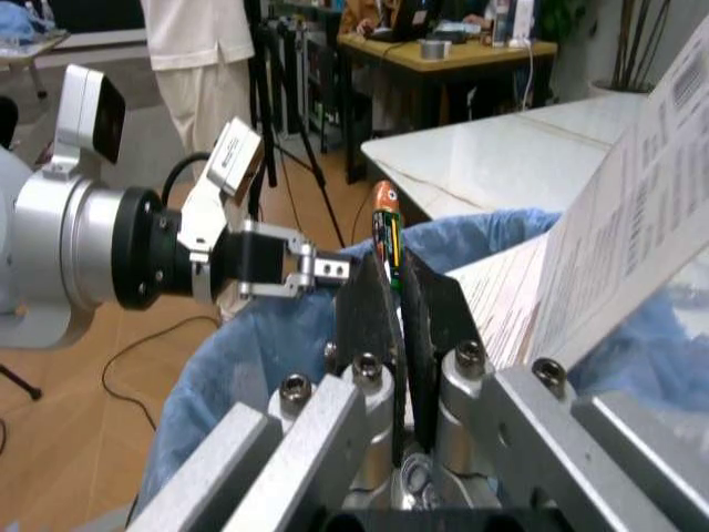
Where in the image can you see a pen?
[388, 228]

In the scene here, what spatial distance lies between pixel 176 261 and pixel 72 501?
109.8 centimetres

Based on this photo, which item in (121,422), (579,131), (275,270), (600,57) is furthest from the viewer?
(600,57)

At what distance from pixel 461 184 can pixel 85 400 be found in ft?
4.458

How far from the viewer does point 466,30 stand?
1.850m

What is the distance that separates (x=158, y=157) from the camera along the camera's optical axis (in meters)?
2.874

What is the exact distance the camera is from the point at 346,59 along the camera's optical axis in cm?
226.5

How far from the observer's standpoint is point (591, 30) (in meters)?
2.444

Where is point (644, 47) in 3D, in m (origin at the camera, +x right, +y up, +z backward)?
(1.747, 0.984, -2.119)

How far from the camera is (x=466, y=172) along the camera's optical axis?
62.0cm

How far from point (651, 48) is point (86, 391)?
311.5cm

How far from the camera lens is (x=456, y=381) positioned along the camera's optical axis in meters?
0.085

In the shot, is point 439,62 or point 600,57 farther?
point 600,57

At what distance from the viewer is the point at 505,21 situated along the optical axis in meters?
1.653

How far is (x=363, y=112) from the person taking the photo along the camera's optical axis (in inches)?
96.64

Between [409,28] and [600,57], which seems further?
[600,57]

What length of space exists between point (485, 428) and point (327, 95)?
2686mm

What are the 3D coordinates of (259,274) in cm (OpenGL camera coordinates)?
(-6.8, -0.4, -26.3)
